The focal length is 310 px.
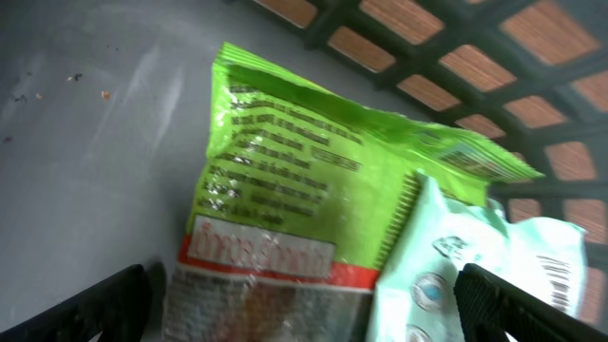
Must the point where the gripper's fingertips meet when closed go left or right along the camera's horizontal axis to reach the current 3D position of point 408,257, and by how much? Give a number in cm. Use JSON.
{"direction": "right", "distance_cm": 3.3}

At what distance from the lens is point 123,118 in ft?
0.331

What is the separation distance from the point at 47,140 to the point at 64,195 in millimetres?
18

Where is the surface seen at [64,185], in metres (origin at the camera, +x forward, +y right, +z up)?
(0.096, -0.076, -0.004)

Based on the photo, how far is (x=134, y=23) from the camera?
10.1 centimetres

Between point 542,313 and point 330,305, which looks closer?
point 542,313

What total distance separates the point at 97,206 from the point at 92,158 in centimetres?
1.6

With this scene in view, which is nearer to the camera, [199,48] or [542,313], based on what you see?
[542,313]

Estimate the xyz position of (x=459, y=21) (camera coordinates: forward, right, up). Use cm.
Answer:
(9.4, 4.7, 4.6)

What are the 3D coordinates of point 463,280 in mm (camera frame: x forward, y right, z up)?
(91, 47, -32)

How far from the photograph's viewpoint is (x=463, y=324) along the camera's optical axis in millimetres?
91

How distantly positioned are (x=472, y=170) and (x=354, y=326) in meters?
0.073

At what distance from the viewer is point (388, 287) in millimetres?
96

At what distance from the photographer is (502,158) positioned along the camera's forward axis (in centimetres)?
10.9

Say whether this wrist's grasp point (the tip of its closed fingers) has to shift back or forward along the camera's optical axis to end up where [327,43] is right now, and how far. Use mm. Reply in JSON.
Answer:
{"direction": "forward", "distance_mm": 26}

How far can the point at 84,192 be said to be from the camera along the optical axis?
0.098 m

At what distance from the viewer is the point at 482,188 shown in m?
0.129

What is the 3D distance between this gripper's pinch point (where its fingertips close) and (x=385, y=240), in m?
0.029

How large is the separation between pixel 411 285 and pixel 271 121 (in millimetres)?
66

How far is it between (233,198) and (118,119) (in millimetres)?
54

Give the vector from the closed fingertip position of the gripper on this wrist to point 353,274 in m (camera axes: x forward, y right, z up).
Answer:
(0.000, 0.016, 0.002)

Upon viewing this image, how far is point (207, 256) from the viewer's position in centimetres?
7.8

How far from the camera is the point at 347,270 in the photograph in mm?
95

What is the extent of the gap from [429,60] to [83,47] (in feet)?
0.384
